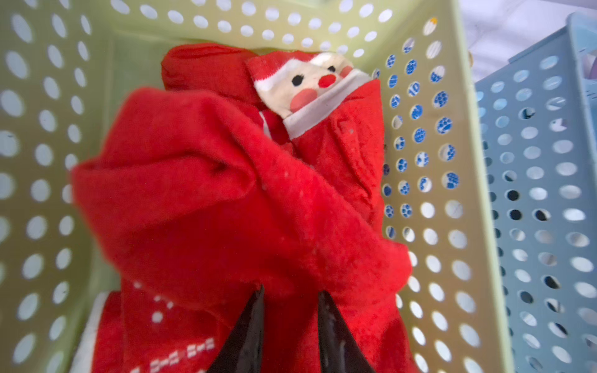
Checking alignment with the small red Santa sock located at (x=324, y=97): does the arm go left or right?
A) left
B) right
B

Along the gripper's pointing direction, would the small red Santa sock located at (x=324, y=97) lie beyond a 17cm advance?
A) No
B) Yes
A

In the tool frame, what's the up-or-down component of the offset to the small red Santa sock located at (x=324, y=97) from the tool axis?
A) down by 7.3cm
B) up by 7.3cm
B

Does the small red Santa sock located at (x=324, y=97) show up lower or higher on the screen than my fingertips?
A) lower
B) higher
B

